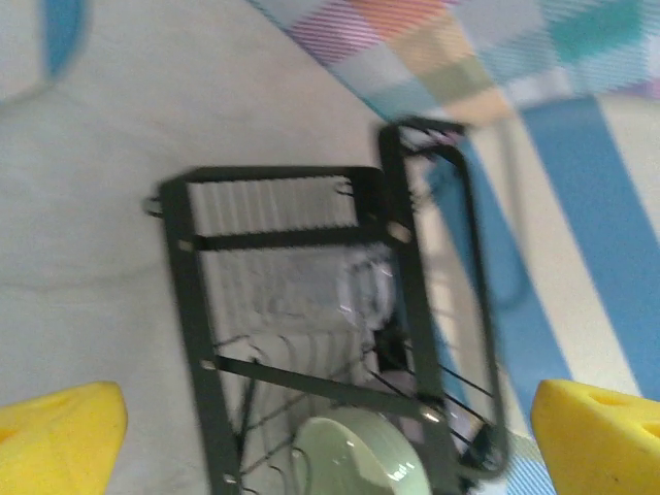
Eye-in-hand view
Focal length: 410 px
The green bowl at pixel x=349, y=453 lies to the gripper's right.
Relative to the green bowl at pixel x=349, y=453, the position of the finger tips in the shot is higher.
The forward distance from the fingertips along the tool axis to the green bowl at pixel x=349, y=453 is 10 in.
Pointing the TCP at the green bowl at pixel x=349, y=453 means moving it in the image down.
